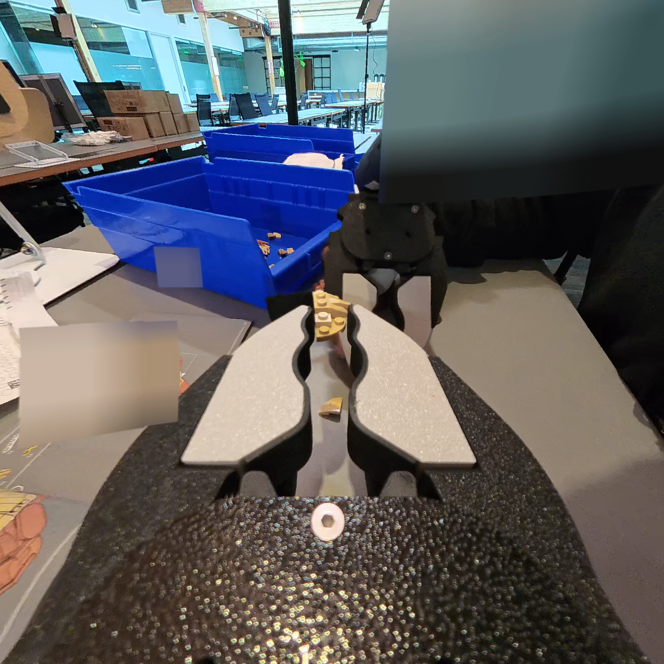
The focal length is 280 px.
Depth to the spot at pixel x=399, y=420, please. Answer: It's about 7.2 cm away.
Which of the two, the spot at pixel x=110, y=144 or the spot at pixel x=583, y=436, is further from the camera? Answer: The spot at pixel x=110, y=144 is further.
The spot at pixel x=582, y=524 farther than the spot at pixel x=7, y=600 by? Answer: 5.1 cm, approximately.
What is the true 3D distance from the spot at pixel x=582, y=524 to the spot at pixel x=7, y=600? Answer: It comes to 26.5 cm.
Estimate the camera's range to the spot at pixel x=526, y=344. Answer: I'd say 26.5 cm.
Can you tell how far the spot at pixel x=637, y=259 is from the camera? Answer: It's about 23.8 cm away.
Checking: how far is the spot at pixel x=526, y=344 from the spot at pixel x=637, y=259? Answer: About 10.9 cm, straight-line.
